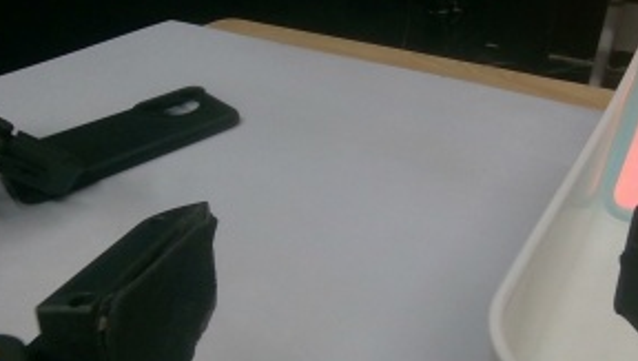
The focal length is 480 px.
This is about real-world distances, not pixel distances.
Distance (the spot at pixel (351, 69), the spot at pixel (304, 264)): 27.9 cm
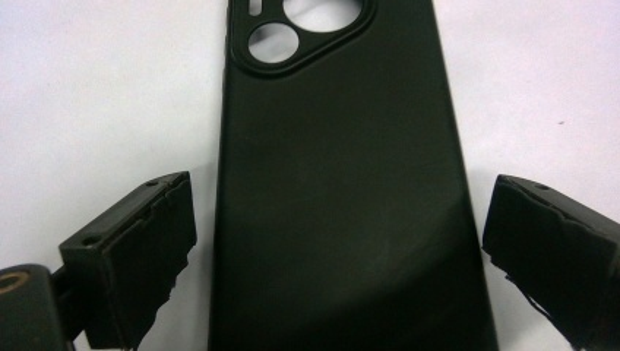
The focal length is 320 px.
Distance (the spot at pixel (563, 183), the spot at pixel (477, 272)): 5.0 cm
